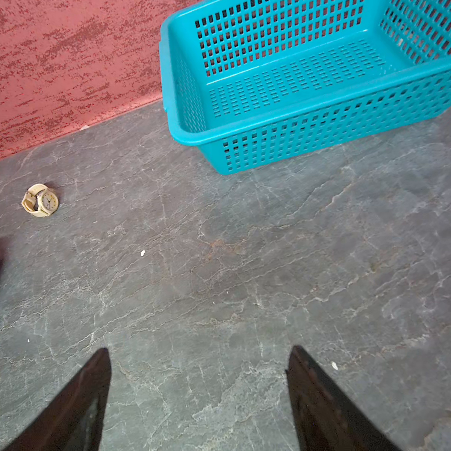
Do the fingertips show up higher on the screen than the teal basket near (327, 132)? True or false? False
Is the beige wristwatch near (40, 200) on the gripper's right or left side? Left
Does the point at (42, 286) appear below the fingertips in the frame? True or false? False
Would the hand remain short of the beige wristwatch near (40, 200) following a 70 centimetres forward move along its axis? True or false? False
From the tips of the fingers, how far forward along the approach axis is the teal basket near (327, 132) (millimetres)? About 238 millimetres
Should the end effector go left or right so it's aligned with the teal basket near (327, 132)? Right
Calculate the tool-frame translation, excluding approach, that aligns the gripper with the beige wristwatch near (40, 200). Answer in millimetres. Left by 229 millimetres and down by 61 millimetres
